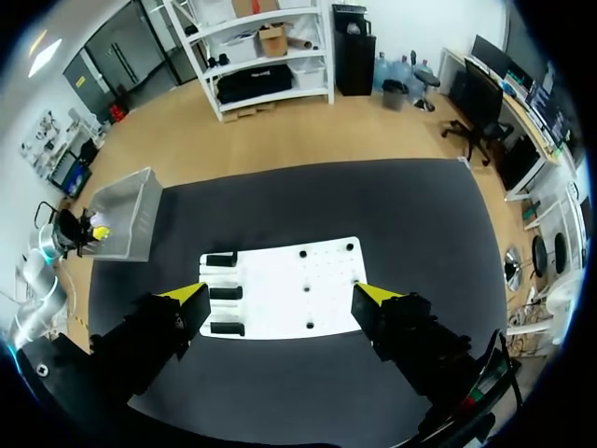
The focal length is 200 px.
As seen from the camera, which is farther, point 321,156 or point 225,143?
point 225,143

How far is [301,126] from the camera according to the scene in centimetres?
157.5

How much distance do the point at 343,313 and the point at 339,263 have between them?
0.084 m

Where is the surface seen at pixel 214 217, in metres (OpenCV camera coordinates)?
(-0.156, 0.001, 0.402)

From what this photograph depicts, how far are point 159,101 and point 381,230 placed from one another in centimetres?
404.5

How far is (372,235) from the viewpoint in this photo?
13.10 inches

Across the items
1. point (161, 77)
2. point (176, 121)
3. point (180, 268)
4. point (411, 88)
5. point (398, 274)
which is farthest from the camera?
point (161, 77)

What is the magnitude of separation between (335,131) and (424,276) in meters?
1.473

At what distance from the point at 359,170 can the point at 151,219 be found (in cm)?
50.7

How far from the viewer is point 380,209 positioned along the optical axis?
35.2 centimetres

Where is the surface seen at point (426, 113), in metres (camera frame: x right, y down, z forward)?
(1.484, -1.110, 1.493)

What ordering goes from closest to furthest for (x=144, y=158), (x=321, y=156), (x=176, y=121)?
(x=321, y=156)
(x=144, y=158)
(x=176, y=121)

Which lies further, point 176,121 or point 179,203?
point 176,121

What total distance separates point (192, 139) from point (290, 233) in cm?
189.2

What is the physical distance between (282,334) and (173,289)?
24.1 cm

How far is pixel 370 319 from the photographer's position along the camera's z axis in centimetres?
7.9

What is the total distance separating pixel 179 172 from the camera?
1.571 meters

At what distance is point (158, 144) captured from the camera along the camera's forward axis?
1.867 m

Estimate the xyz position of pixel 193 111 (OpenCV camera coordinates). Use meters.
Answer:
(-1.185, -1.341, 2.035)

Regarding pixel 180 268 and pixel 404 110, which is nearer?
pixel 180 268

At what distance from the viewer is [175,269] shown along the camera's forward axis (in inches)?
14.22

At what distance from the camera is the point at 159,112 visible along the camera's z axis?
2330 mm

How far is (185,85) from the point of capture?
265.8 centimetres
